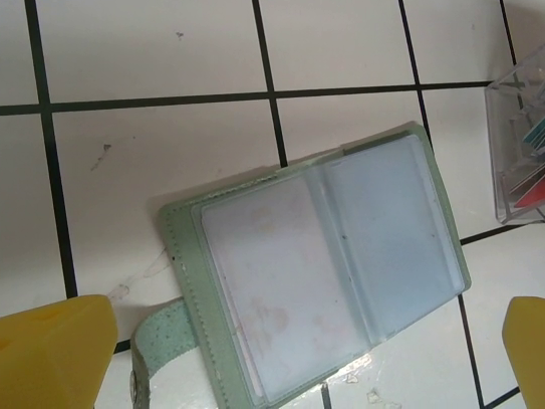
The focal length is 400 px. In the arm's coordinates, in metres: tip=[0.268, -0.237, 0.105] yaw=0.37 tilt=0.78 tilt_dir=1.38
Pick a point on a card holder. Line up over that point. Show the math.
Card holder: pixel (316, 262)
Going straight down, the gripper lands at: (211, 280)
Gap right in the image ≈ 0.052 m
Gap up in the image ≈ 0.007 m
Image right, in the arm's axes = (cos(yaw), sin(yaw)) = (cos(0.37), sin(0.37)) = (0.932, 0.362)
Image up, in the arm's axes = (-sin(yaw), cos(yaw)) = (-0.362, 0.932)
Move = gap right × image right + gap up × image up = 0.052 × (0.932, 0.362) + 0.007 × (-0.362, 0.932) = (0.046, 0.025) m
Goal = tip + move = (0.268, -0.237) + (0.046, 0.025) = (0.314, -0.212) m
Length of the move = √(0.046² + 0.025²) = 0.052 m
Lined up before moving (within 0.02 m)? 0.052 ≥ 0.02, so no
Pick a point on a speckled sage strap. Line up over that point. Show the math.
Speckled sage strap: pixel (156, 350)
Going straight down, the gripper lands at: (211, 280)
Gap right in the image ≈ -0.021 m
Gap up in the image ≈ -0.027 m
Image right, in the arm's axes = (cos(yaw), sin(yaw)) = (cos(0.37), sin(0.37)) = (0.932, 0.362)
Image up, in the arm's axes = (-sin(yaw), cos(yaw)) = (-0.362, 0.932)
Move = gap right × image right + gap up × image up = -0.021 × (0.932, 0.362) + (-0.027) × (-0.362, 0.932) = (-0.010, -0.033) m
Goal = tip + move = (0.268, -0.237) + (-0.010, -0.033) = (0.258, -0.270) m
Length of the move = √((-0.010)² + (-0.033)²) = 0.034 m
Lined up before moving (within 0.02 m)? 0.034 ≥ 0.02, so no
